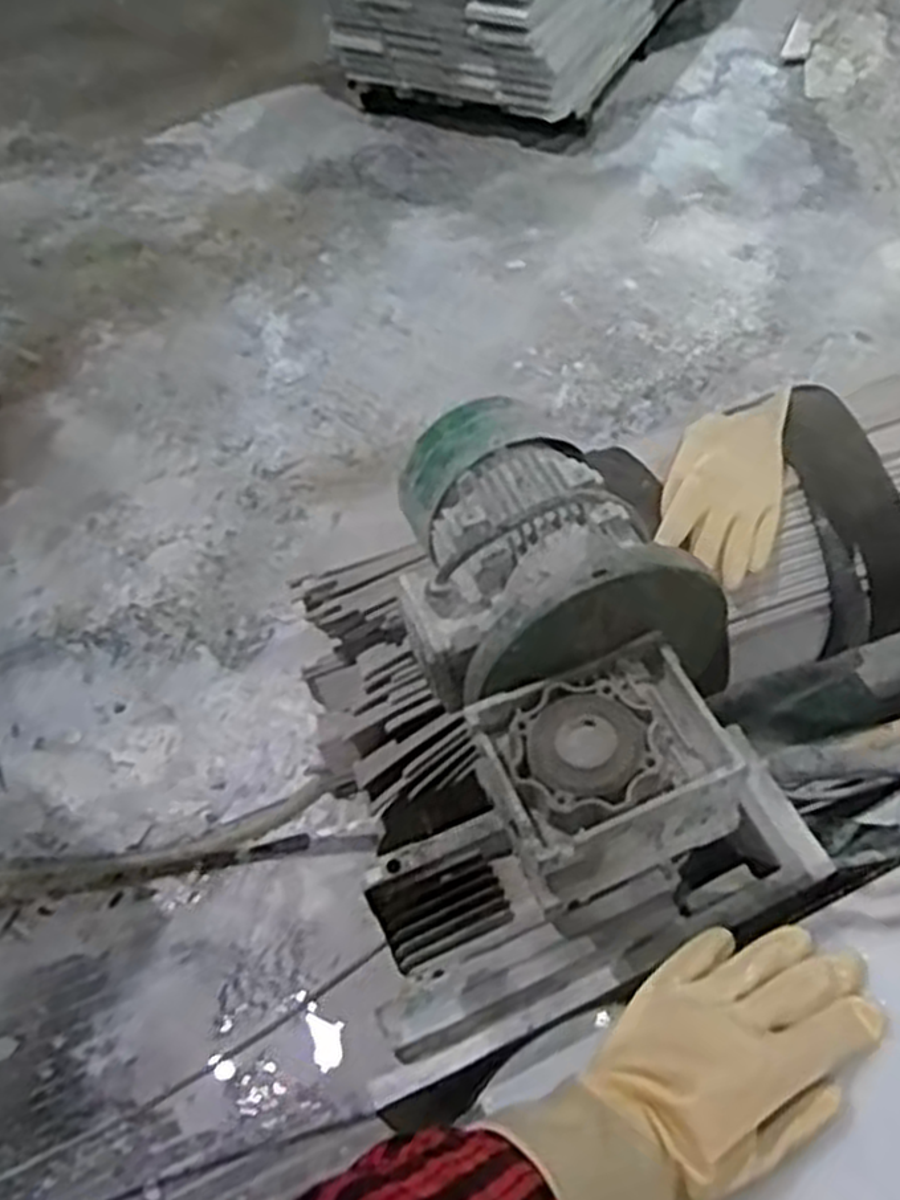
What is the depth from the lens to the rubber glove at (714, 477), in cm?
97.2
